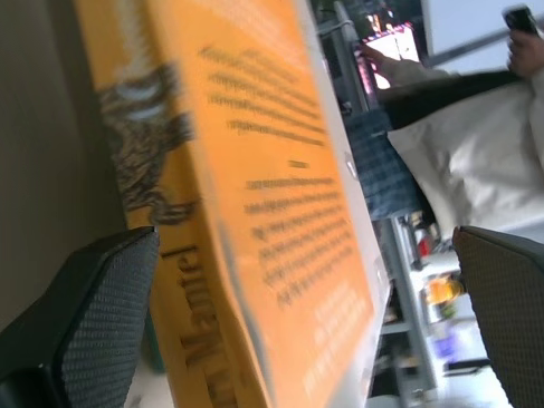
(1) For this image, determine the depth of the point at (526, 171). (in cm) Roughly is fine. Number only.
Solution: 94
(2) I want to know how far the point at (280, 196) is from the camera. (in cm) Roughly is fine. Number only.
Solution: 17
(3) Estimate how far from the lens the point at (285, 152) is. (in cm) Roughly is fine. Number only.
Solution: 19
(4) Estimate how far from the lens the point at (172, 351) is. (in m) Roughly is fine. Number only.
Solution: 0.11
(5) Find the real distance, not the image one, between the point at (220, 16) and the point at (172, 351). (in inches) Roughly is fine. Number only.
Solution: 5
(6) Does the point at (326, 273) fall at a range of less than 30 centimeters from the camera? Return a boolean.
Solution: True
